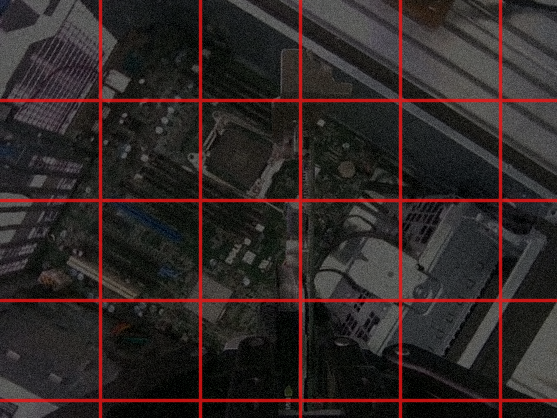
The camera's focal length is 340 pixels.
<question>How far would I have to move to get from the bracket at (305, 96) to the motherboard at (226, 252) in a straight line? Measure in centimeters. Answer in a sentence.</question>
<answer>The distance from the bracket at (305, 96) to the motherboard at (226, 252) is 29.9 cm.</answer>
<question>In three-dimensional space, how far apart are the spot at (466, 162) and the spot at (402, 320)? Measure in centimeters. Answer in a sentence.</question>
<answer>The actual distance between the spot at (466, 162) and the spot at (402, 320) is close to 15.5 cm.</answer>
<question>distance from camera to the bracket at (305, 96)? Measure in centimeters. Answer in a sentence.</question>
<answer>In this image, the depth of the bracket at (305, 96) is roughly 12.0 cm.</answer>
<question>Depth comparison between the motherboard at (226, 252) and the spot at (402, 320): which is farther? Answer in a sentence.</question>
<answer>Comparing how far the motherboard at (226, 252) and the spot at (402, 320) are from the camera, the farther is the motherboard at (226, 252).</answer>
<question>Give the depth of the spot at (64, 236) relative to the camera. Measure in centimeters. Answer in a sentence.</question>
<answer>Measured from the camera, the spot at (64, 236) is 39.1 cm away.</answer>
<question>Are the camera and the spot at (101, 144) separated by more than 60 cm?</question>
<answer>no</answer>
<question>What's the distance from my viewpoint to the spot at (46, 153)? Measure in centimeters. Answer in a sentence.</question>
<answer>Looking through the camera, the spot at (46, 153) is about 31.1 cm away.</answer>
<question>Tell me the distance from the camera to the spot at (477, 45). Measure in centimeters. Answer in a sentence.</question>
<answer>From where the picture was taken, the spot at (477, 45) is about 42.1 cm away.</answer>
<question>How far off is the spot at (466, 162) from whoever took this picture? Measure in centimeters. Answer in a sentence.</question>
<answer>Measured from the camera, the spot at (466, 162) is 28.6 cm away.</answer>
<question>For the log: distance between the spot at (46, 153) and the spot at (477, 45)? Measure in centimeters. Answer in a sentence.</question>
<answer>The distance from the spot at (46, 153) to the spot at (477, 45) is 49.8 cm.</answer>
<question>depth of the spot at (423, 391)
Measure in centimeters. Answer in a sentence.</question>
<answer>The spot at (423, 391) lies at roughly 9.3 cm from the camera.</answer>
